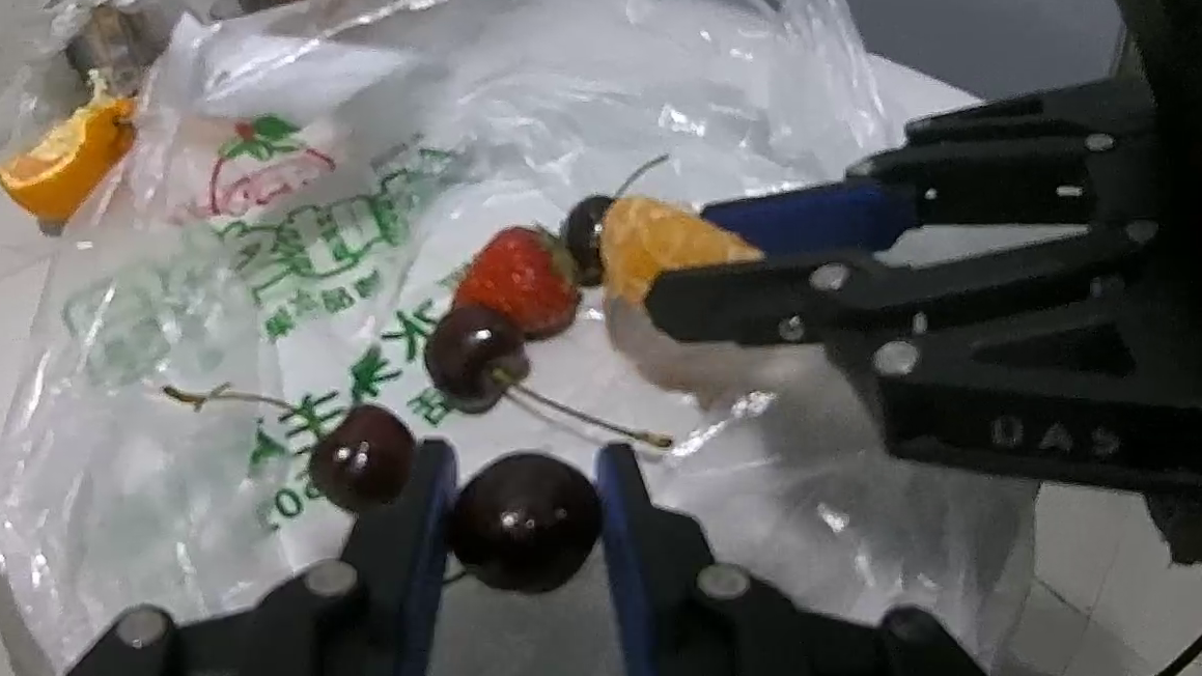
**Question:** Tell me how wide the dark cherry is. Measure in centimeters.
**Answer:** 2.5cm

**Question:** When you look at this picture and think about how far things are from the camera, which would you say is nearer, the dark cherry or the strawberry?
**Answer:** the dark cherry

